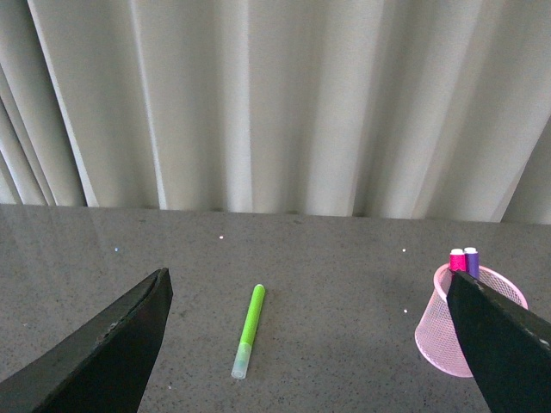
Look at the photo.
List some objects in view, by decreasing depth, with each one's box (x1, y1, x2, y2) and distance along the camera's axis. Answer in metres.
- white curtain: [0, 0, 551, 224]; 0.587 m
- green marker: [232, 284, 265, 379]; 0.386 m
- pink marker: [449, 249, 467, 271]; 0.376 m
- purple marker: [464, 247, 480, 280]; 0.362 m

